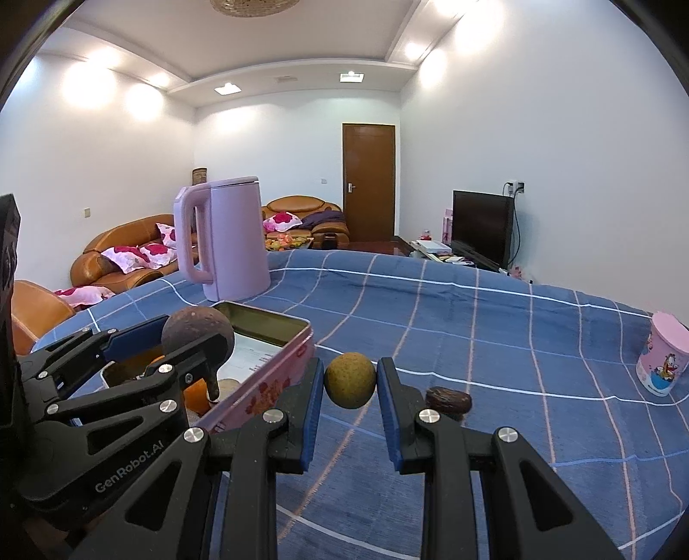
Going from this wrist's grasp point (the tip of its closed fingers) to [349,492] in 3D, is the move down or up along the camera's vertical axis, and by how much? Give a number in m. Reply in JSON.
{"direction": "down", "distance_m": 0.096}

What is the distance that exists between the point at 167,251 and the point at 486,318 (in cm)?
273.7

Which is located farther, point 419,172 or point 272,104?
point 272,104

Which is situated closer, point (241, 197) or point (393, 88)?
point (241, 197)

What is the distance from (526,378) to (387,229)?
4.34 m

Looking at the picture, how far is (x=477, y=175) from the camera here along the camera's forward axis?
1.78 meters

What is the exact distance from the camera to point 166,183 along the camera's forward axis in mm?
2943

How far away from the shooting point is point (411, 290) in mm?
394

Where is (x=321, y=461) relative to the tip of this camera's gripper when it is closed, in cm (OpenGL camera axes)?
(-2.0, -8.5, -3.9)

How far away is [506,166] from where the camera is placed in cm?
139.5

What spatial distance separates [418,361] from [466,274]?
0.18 metres

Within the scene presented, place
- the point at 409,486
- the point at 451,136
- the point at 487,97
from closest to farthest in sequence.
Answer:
the point at 409,486 < the point at 487,97 < the point at 451,136

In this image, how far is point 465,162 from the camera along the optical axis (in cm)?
193.3

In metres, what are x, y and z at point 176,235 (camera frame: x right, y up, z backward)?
(-0.267, 0.095, -0.344)

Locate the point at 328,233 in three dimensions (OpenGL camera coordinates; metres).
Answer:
(-0.236, 0.793, -3.287)

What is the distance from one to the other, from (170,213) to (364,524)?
422.8 centimetres

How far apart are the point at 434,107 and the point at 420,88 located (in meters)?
0.61

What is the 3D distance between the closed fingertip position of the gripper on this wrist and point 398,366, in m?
0.16

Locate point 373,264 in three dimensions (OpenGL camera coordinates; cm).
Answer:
(4.3, 5.3, -44.3)

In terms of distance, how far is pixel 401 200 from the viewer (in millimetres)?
4111

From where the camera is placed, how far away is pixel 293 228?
334.6 cm

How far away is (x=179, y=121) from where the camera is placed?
291.0cm

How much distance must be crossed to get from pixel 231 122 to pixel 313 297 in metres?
4.61

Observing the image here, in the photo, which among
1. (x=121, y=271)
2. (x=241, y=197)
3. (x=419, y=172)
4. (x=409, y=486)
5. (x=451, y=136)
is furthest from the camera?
(x=419, y=172)

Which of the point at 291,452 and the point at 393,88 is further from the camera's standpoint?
the point at 393,88

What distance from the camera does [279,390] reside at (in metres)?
0.22

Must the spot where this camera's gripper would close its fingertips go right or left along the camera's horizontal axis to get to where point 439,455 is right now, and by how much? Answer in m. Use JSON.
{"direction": "right", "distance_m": 0.023}
